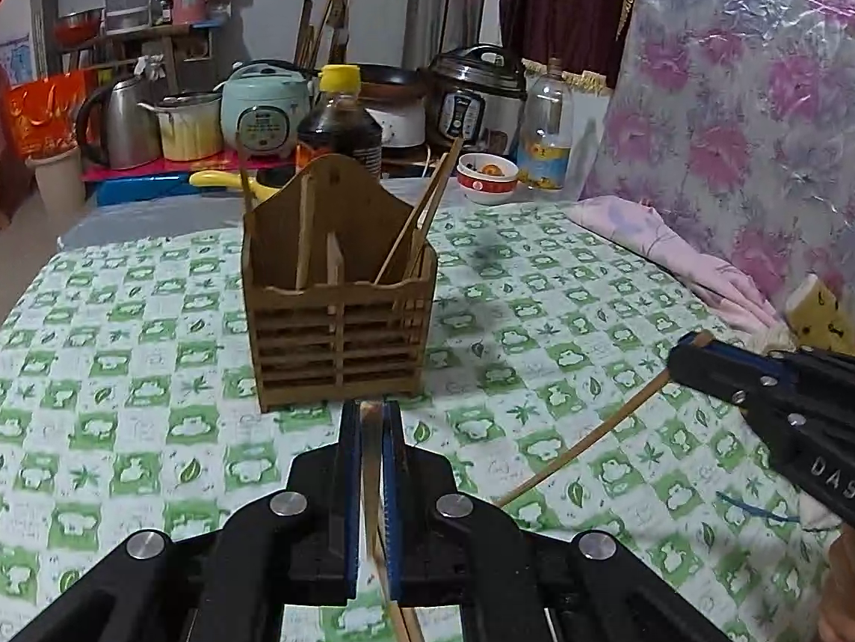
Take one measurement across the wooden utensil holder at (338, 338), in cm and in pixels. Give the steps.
Physical size ≈ 14.4 cm
Edge pixels: (243, 289), (436, 267)
Apparent size = √((436 - 243)² + (289 - 267)²) = 194 px
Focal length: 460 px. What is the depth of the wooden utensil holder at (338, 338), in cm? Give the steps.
Distance = focal length · physical size / apparent size = 460 · 14.4 / 194 = 34.1 cm
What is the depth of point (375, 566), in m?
0.26
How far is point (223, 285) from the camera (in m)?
0.55
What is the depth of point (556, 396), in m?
0.41
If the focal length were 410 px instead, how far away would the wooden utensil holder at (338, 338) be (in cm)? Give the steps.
Distance = focal length · physical size / apparent size = 410 · 14.4 / 194 = 30.4 cm
